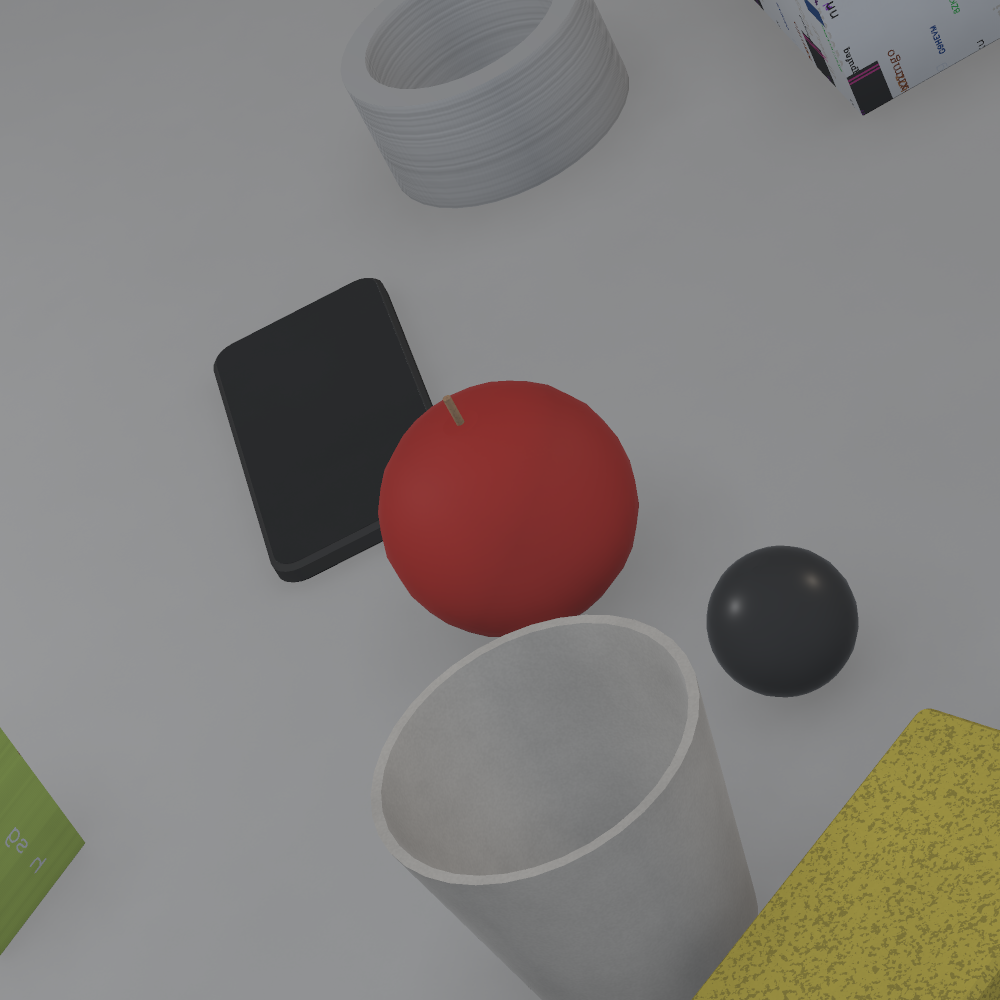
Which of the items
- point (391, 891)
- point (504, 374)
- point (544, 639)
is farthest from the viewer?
point (504, 374)

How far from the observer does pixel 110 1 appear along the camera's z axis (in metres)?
1.400

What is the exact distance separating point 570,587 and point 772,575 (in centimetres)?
7.7

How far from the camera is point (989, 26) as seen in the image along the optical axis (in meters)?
1.094

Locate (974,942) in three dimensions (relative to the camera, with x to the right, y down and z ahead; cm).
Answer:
(11.6, 10.8, 77.4)

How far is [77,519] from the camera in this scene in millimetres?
1115

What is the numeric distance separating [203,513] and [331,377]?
0.214 feet

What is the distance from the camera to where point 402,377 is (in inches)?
42.61

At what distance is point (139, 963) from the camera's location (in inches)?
36.74

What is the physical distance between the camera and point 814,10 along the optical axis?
1077mm

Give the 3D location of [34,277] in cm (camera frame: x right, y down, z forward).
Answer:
(-18.4, -8.8, 125.0)

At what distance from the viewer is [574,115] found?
114.4 centimetres

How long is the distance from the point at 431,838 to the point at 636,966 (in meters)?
0.065

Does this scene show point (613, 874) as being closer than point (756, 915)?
Yes

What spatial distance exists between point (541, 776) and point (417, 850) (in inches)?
2.16

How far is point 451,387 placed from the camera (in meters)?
1.081
